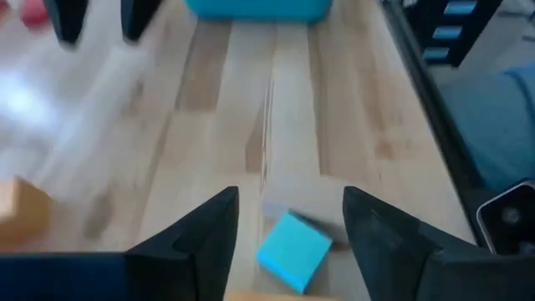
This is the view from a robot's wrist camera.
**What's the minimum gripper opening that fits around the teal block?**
Edge to edge, the teal block spans 3 centimeters.

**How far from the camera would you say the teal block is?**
The range from the camera to the teal block is 14 centimeters.

